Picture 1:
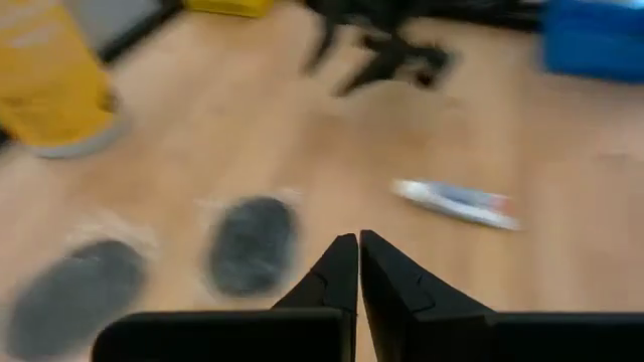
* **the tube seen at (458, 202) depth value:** 300mm
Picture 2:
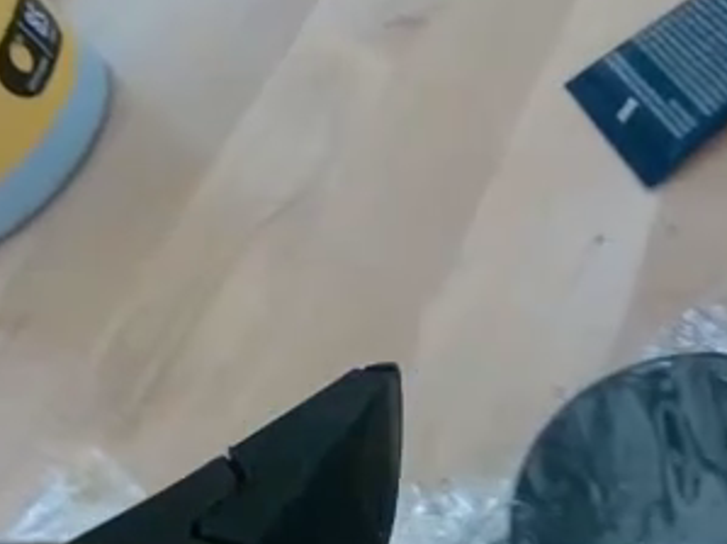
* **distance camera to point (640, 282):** 174mm
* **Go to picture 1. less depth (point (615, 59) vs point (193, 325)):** point (193, 325)
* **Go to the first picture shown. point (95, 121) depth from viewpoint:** 339mm
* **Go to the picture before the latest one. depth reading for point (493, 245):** 285mm
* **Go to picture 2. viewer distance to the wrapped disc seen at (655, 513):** 133mm
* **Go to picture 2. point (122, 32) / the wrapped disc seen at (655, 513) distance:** 266mm
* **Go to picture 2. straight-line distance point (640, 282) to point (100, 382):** 144mm
